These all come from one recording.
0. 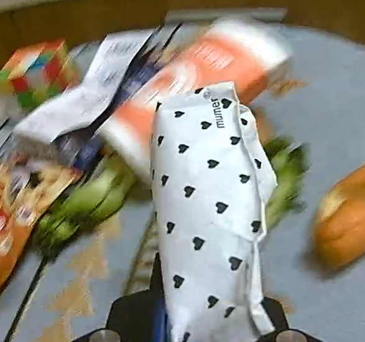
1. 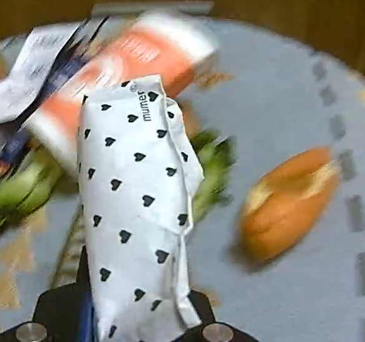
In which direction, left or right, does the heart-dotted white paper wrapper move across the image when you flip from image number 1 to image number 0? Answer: Right.
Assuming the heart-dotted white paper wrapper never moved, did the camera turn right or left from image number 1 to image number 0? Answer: Left.
